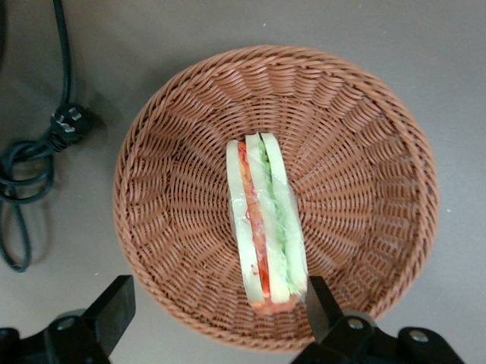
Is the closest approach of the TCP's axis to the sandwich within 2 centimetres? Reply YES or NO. NO
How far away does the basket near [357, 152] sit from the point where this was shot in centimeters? It's roughly 28.6 centimetres from the lens.
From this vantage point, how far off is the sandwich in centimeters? Maybe 22.7 centimetres.
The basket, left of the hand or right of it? I'm going with right.
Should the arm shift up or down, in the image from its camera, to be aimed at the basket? In the picture, up.
